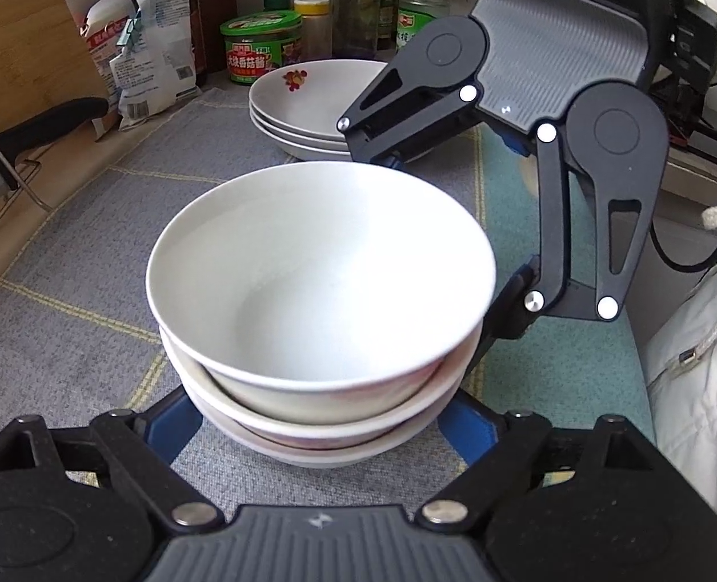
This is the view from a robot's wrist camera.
Operator: At what distance from the camera does pixel (472, 336) appear? Measure in millimeters. Leave out the unit.
Robot: 120
Operator: Distance of pixel (516, 393) relative to pixel (171, 115)? Measure in millimeters. Leave out the unit.
Robot: 425
Operator: Who's closer to the camera, pixel (251, 61) or pixel (516, 393)?
Robot: pixel (516, 393)
Operator: Now find how far pixel (544, 165) is from pixel (251, 61). Measure in millimeters. Leave out the unit.
Robot: 422
Operator: closer to camera: pixel (544, 165) or pixel (368, 125)?
Robot: pixel (544, 165)
